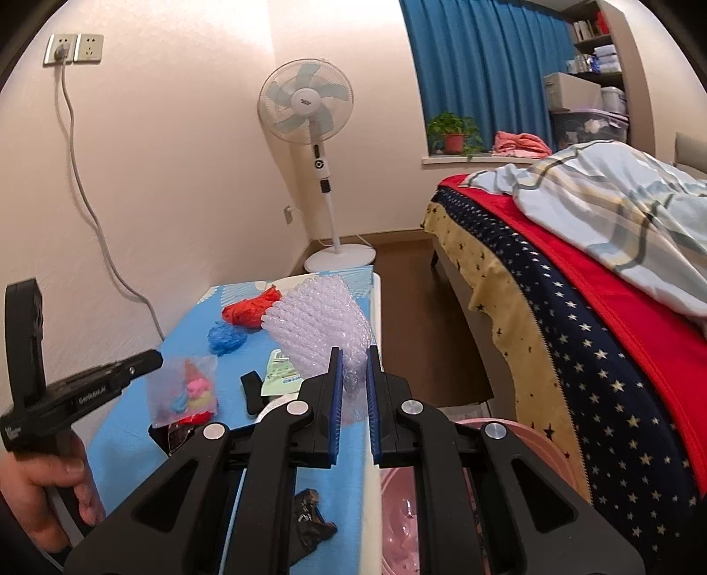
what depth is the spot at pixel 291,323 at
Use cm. 15.8 cm
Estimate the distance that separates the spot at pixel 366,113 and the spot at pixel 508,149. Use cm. 93.2 cm
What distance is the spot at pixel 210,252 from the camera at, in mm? 705 mm
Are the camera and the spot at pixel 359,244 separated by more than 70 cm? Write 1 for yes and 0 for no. 1
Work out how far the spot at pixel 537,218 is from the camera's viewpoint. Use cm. 39.1 cm
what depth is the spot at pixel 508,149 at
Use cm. 135.7 cm
